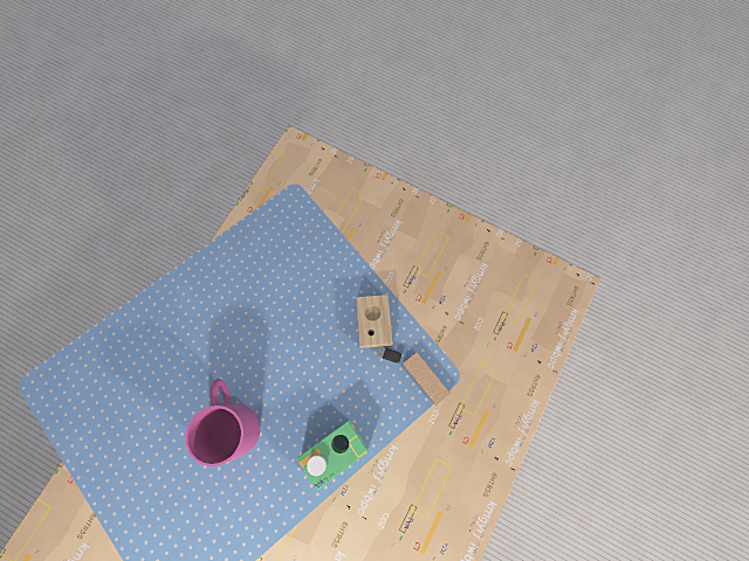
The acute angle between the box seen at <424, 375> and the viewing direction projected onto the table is 40°.
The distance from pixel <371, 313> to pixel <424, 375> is 4.7 inches.
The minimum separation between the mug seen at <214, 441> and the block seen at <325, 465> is 2.6 inches.
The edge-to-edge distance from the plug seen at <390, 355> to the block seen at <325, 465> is 4.0 inches.
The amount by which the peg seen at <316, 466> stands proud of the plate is 0.5 inches.
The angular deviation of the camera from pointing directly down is 15°.
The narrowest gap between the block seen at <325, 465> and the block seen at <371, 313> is 4.1 inches.
